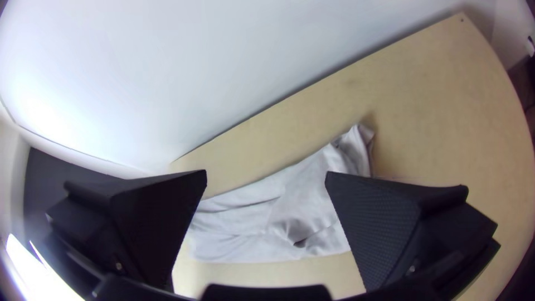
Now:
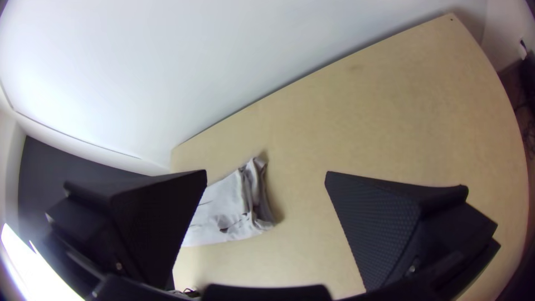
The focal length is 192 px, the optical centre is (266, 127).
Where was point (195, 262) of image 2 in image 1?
[193, 277]
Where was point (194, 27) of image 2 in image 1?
[171, 46]
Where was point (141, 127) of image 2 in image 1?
[137, 142]
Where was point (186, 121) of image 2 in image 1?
[180, 137]
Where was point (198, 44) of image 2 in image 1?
[178, 63]
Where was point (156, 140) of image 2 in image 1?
[154, 154]
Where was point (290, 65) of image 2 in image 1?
[282, 79]
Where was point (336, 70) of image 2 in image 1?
[333, 84]
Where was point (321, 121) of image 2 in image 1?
[315, 144]
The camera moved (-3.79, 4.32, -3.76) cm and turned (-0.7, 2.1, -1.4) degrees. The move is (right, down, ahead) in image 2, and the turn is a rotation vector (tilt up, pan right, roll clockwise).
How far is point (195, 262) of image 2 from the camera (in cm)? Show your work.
In image 1: (193, 277)
Lens distortion: too large to triangulate
Depth ≈ 53.9 cm
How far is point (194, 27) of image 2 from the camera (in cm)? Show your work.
In image 1: (171, 46)
Lens distortion: too large to triangulate
Depth ≈ 33.3 cm
